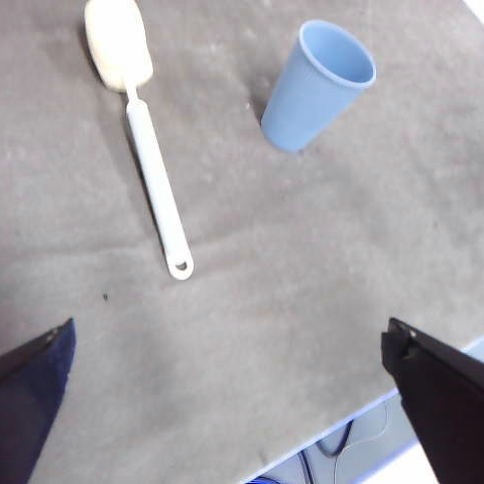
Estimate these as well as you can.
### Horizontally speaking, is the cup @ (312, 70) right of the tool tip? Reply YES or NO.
YES

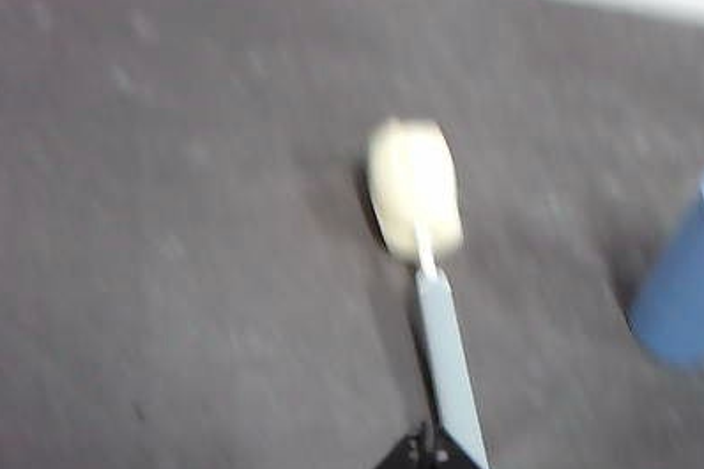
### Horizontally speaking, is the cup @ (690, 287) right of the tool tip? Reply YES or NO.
YES

